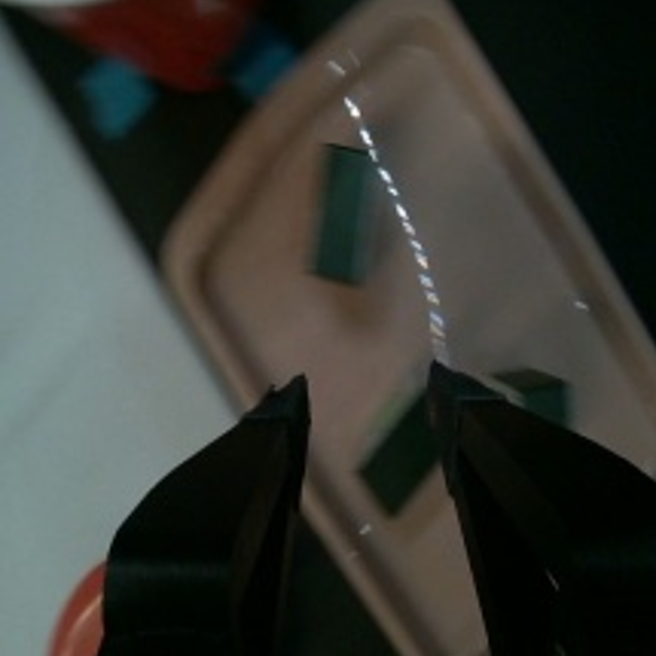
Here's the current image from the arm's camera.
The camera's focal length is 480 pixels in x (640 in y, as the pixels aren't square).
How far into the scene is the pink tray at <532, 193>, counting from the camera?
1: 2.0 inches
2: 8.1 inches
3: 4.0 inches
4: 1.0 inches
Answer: 2
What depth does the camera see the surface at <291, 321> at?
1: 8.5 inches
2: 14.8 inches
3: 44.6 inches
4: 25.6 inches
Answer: 1
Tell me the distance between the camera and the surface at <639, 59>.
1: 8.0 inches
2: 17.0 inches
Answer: 1
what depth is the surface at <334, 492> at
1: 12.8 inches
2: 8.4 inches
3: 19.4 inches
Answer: 2
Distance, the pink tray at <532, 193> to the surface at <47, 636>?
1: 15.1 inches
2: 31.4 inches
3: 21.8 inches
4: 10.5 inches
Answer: 4
